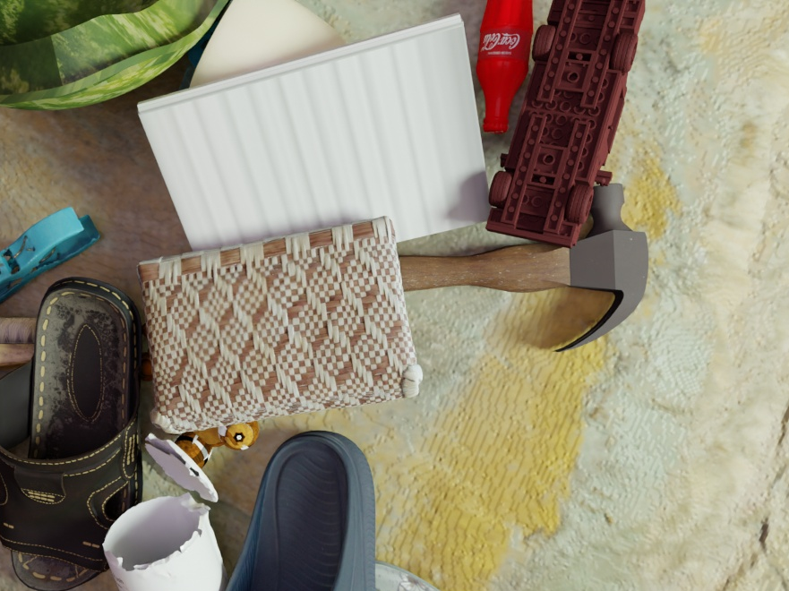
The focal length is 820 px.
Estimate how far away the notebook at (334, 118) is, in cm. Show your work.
Endpoints: (169, 195), (476, 111)
Actual size ~ 21.3 cm
Size in the image = sqrt((476 - 169)**2 + (195 - 111)**2) = 318 px
Depth = focal length * actual size / size in the image = 820 * 21.3 / 318 = 54.9 cm
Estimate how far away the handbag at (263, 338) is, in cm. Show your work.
Endpoints: (148, 351), (407, 309)
Actual size ~ 18.0 cm
Size in the image = sqrt((407 - 148)**2 + (351 - 309)**2) = 262 px
Depth = focal length * actual size / size in the image = 820 * 18.0 / 262 = 56.3 cm
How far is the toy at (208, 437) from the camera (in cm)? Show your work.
Endpoints: (142, 365), (257, 439)
Actual size ~ 10.2 cm
Size in the image = sqrt((257 - 142)**2 + (439 - 365)**2) = 137 px
Depth = focal length * actual size / size in the image = 820 * 10.2 / 137 = 61.1 cm
